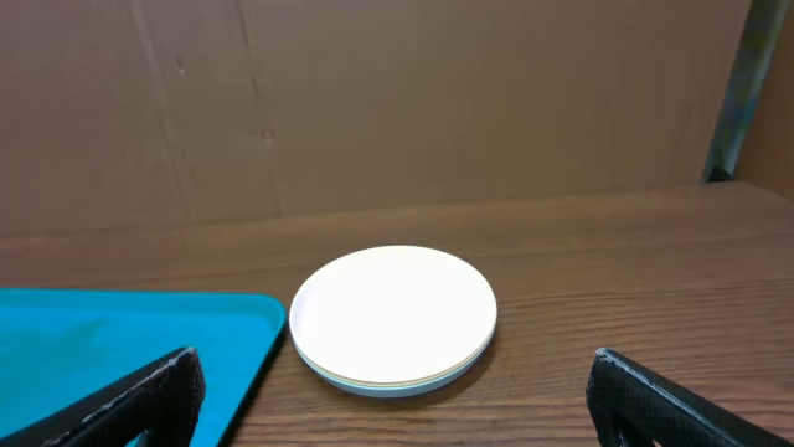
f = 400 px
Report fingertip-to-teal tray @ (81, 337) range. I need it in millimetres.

445

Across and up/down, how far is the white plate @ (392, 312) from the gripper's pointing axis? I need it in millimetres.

left: 3, down: 167

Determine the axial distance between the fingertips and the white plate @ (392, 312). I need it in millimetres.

243

